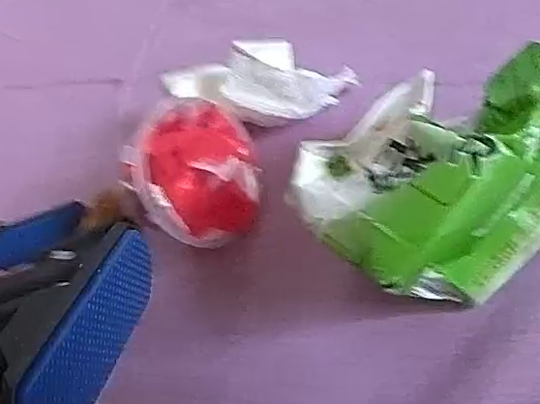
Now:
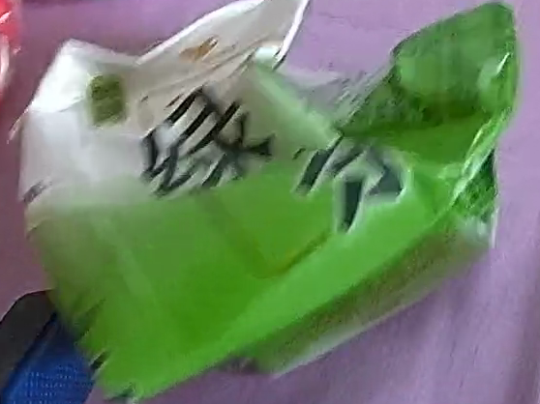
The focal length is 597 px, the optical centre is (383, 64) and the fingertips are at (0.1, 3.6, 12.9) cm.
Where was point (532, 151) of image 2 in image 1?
out of view
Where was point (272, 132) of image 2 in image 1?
[433, 149]
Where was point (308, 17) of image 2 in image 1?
[438, 89]
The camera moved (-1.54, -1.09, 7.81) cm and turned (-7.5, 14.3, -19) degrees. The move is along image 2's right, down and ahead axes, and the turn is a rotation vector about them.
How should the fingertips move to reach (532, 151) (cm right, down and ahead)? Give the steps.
In image 1: out of view, so can't triangulate
Estimated depth ≈ 14.2 cm
Right of the camera ≈ 3.7 cm
Down from the camera ≈ 2.1 cm
Offset = (right, down, depth) - fingertips = (3.7, 2.1, 14.2) - (0.1, 3.6, 12.9) = (3.6, -1.5, 1.3) cm
Between the fingers? no
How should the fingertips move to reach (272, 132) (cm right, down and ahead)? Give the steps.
In image 1: (433, 149)
Lens distortion: small
Corrected for the turn = (433, 149) rotated by (7.5, -14.3, 19) degrees = (268, 59)
Shift in y = 59 - 132 = -73 px
Pixels from centre = 59 - 64 = -5 px
Depth = (focal length · move down - pixels from centre · move ahead) / shift = (597 · (-1.09) - (-5) · 7.81) / (-73) = (-650.73 - (-39.05)) / (-73) = -611.68 / (-73) = 8.4 cm
Right of the camera = (x - centre x) · depth / focal length = (272 - 383) · 8.4 / 597 = -1.6 cm
Down from the camera = (y - centre y) · depth / focal length = (132 - 64) · 8.4 / 597 = 1.0 cm
Offset = (right, down, depth) - fingertips = (-1.6, 1.0, 8.4) - (0.1, 3.6, 12.9) = (-1.7, -2.6, -4.5) cm
Between the fingers? no
